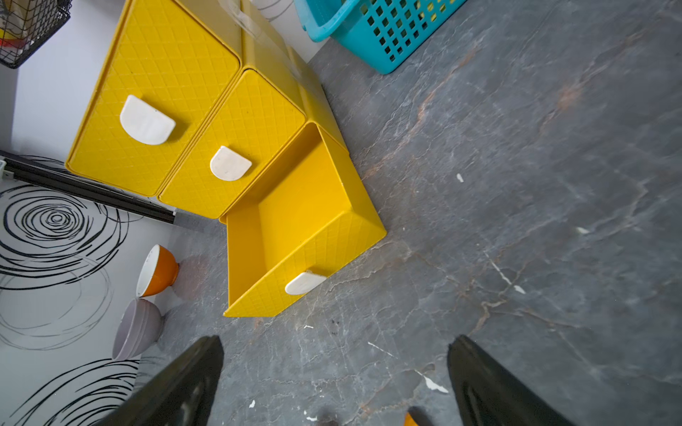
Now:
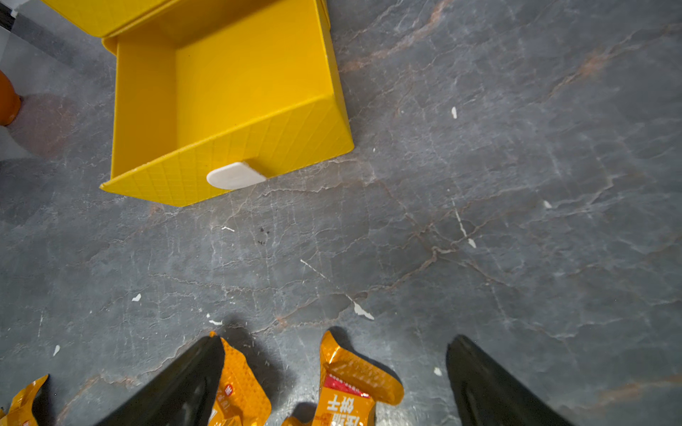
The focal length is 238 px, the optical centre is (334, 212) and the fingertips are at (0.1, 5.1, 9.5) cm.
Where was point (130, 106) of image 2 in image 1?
[236, 252]
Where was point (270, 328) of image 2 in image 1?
[356, 418]
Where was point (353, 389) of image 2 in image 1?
out of view
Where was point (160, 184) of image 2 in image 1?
[257, 302]
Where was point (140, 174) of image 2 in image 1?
[244, 299]
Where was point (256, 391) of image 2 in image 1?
out of view
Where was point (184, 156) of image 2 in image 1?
[268, 278]
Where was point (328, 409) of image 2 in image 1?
out of view
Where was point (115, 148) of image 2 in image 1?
[229, 283]
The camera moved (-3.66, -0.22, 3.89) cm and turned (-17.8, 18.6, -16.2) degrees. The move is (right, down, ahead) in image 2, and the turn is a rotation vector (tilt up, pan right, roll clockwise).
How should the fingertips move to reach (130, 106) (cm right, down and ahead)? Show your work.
Same point in image 1: (236, 252)
Lens distortion: small, but non-square pixels can throw off triangulation
Depth ≈ 21.0 cm
Right of the camera ≈ -18.0 cm
Down from the camera ≈ -8.7 cm
From the fingertips = (right, down, depth) - fingertips = (-18.0, -8.7, 21.0) - (0.1, 5.1, 9.5) = (-18.1, -13.8, 11.5) cm
Would the fingertips close on that exact spot? no
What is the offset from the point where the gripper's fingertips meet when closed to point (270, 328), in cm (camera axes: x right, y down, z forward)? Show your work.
Same point in image 1: (356, 418)
Lens distortion: small, but non-square pixels can throw off triangulation
Depth ≈ 18.4 cm
Right of the camera ≈ -4.9 cm
Down from the camera ≈ 8.4 cm
From the fingertips = (right, down, depth) - fingertips = (-4.9, 8.4, 18.4) - (0.1, 5.1, 9.5) = (-5.0, 3.3, 8.9) cm
Would the fingertips close on that exact spot? no
